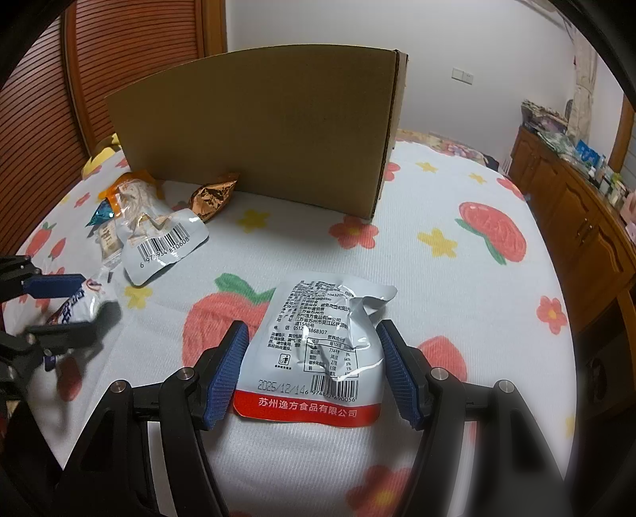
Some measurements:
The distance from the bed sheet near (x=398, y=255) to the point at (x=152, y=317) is sixteen centimetres.
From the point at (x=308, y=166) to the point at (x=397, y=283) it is ten centimetres.
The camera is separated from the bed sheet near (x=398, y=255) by sixteen centimetres.
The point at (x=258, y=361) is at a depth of ten centimetres.
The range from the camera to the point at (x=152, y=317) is thirteen centimetres.
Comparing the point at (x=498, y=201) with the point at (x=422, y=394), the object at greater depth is the point at (x=498, y=201).
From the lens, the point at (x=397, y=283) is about fourteen centimetres away.
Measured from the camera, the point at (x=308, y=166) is sixteen centimetres away.
